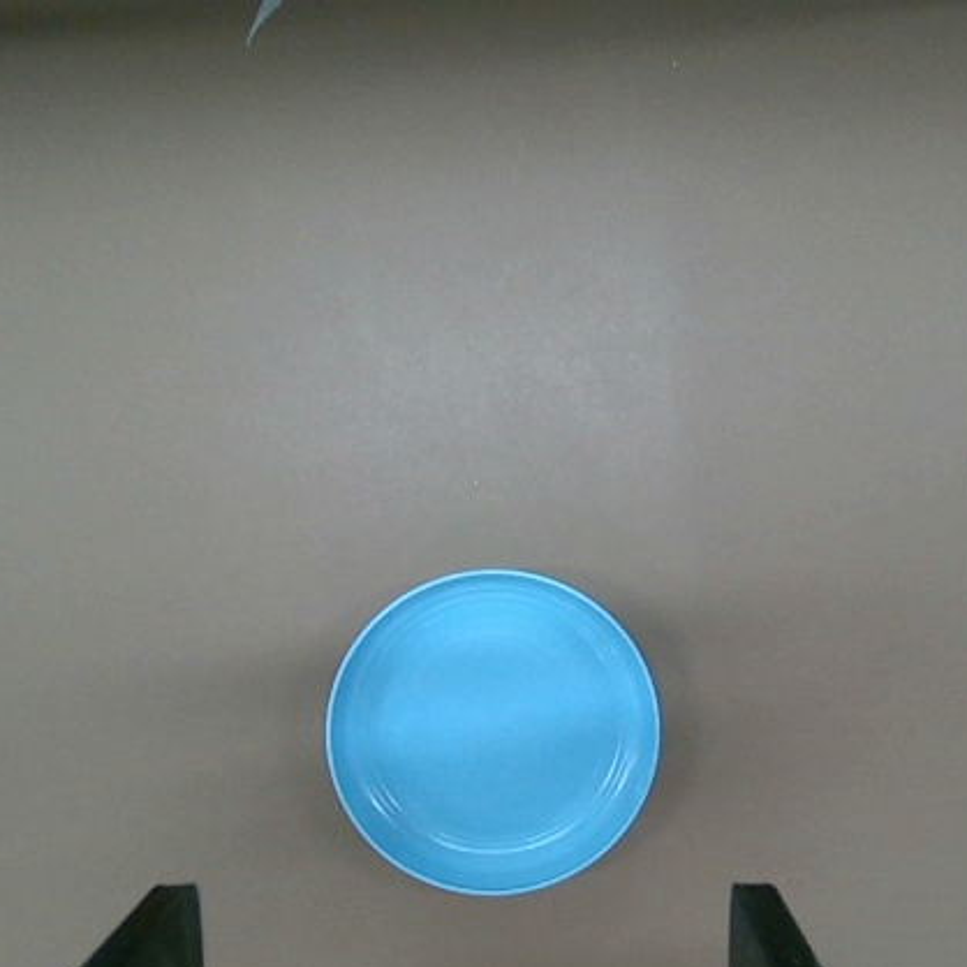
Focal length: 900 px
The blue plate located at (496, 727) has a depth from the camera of 549 millimetres.
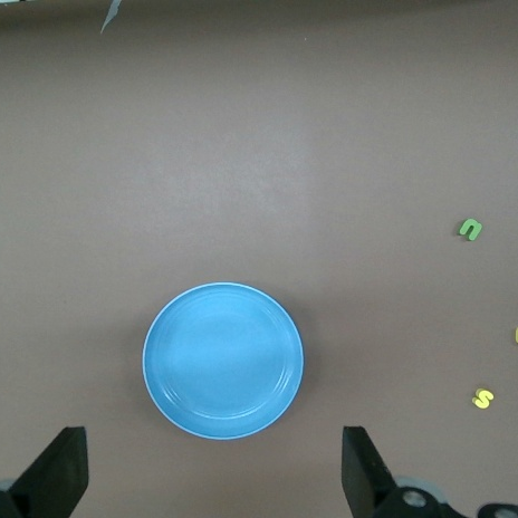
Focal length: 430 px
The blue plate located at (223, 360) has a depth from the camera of 550 millimetres.
